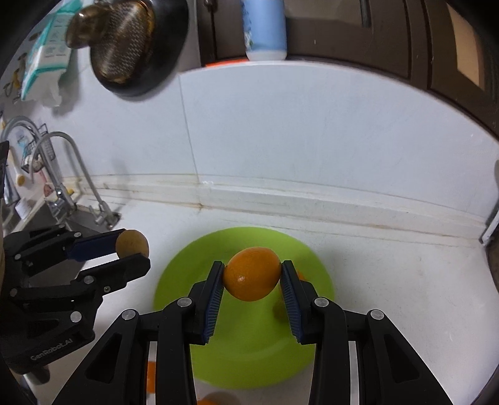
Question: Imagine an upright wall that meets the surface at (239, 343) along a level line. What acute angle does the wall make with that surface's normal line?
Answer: 4°.

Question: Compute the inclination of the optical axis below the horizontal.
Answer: 38°.

